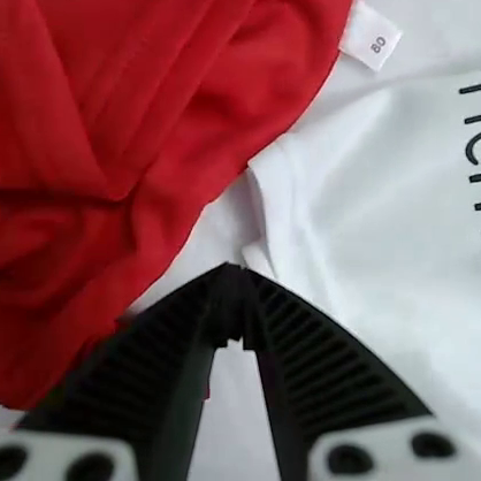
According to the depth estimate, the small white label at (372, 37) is 6 inches from the camera.
